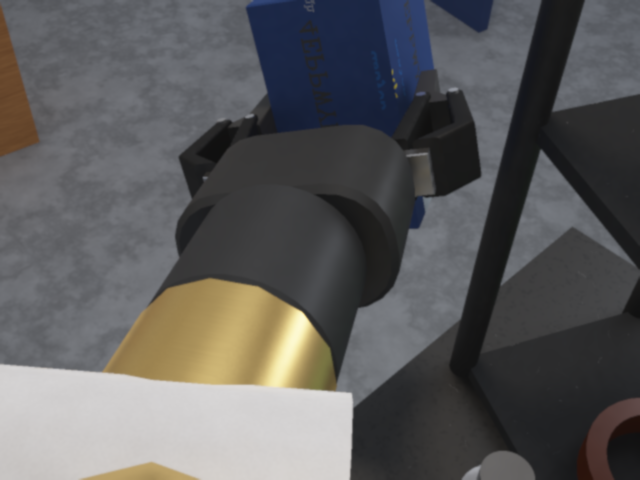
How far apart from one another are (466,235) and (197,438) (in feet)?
4.944

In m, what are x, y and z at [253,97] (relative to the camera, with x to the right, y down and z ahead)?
(-0.158, -0.340, 1.933)

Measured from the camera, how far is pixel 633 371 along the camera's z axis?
595mm

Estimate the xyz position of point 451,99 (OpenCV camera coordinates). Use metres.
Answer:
(0.059, -0.063, 0.365)

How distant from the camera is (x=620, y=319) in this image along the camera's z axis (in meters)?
0.629

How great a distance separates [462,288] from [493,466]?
3.643ft

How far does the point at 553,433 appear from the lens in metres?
0.558

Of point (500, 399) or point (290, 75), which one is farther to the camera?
point (500, 399)

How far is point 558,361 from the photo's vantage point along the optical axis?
0.599m

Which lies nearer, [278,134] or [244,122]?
[278,134]

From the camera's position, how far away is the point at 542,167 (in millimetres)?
1790

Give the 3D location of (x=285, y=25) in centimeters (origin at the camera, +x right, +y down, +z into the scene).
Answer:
(-1.7, -10.3, 39.1)

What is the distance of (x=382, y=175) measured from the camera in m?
0.301

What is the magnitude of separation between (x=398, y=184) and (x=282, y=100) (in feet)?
0.411

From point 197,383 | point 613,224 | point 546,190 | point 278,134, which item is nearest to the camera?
point 197,383

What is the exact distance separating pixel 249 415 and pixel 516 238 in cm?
151.9

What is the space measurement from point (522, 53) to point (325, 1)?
1.834 meters

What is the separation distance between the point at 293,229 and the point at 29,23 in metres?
2.085

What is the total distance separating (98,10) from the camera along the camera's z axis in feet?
7.140

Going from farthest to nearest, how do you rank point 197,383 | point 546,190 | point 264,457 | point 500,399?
point 546,190 > point 500,399 > point 197,383 > point 264,457

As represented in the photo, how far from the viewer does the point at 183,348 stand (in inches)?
8.14

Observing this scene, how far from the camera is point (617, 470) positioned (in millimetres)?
540
